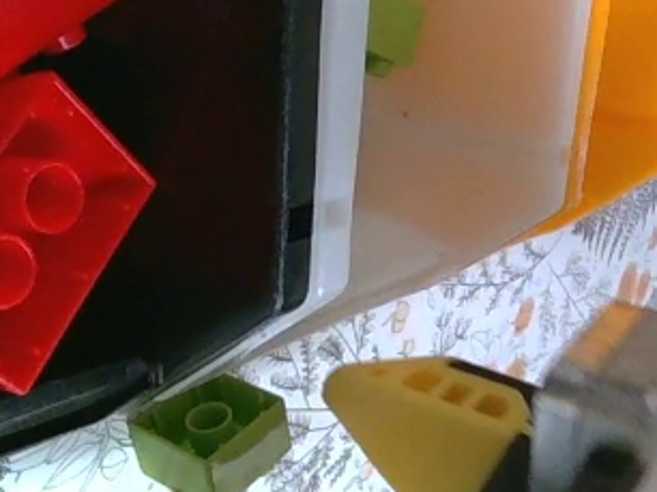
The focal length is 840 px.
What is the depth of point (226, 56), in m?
0.151
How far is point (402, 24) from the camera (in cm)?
24.6
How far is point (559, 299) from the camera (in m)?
0.502
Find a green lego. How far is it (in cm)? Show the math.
Location: (211, 439)
Endpoints: (144, 470), (287, 418)
Apparent size = √((287 − 144)² + (470 − 418)²) = 152 px
True size ≈ 4.3 cm
Depth = focal length × true size / apparent size = 840 × 4.3 / 152 = 23.8 cm
